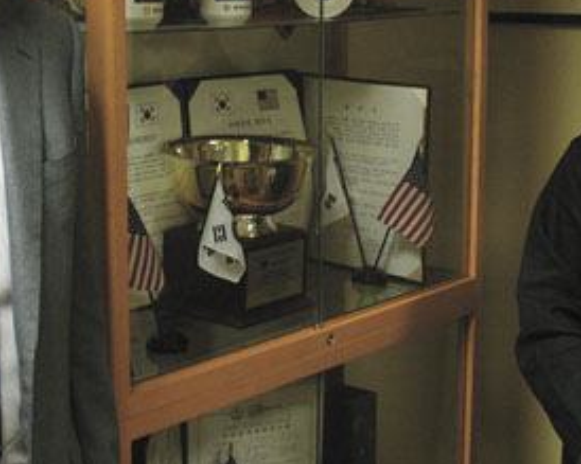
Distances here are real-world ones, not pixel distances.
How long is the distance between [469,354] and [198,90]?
822 millimetres

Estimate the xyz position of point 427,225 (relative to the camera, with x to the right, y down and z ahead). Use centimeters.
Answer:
(25, -1, 256)

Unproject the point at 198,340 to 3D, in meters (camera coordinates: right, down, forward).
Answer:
(-0.14, 0.16, 2.08)

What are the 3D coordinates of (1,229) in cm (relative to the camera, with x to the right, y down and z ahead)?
(-32, 0, 149)

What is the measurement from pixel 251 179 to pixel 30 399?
79 centimetres

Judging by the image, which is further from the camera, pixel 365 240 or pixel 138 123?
pixel 365 240

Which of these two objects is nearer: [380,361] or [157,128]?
[157,128]

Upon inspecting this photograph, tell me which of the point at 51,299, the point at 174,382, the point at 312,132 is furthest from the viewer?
the point at 312,132

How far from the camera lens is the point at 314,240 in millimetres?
2321

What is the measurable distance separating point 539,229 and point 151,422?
734 millimetres

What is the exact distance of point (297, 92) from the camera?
2288mm

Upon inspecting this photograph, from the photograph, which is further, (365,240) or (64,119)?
(365,240)

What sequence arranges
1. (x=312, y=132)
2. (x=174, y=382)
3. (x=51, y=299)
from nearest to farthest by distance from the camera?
(x=51, y=299)
(x=174, y=382)
(x=312, y=132)

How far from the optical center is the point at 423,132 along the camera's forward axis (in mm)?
2512

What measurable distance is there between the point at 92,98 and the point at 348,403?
0.89 m

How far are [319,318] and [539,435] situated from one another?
93cm

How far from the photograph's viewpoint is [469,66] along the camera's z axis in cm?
255

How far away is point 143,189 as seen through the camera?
2013 millimetres

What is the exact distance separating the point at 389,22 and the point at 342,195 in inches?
12.8

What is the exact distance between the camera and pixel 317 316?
2.29 meters

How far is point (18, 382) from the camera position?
1.50 m

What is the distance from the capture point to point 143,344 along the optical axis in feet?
6.50

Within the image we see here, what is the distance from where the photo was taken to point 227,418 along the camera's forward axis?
220cm
